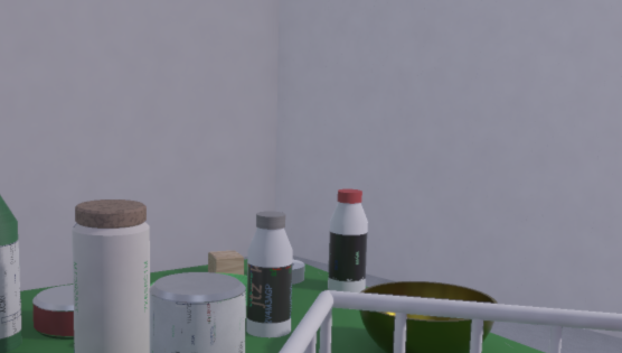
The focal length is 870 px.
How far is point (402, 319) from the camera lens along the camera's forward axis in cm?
53.5

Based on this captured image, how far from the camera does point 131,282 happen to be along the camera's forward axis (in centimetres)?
75.0

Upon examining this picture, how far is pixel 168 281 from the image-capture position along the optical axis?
2.230ft

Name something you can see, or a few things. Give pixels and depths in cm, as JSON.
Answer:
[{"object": "bowl", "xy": [426, 334], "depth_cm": 77.4}, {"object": "block", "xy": [226, 262], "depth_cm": 107.0}, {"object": "bottle", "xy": [348, 243], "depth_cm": 104.3}]

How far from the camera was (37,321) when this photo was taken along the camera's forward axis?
0.874 metres

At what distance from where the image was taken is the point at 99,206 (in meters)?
0.755
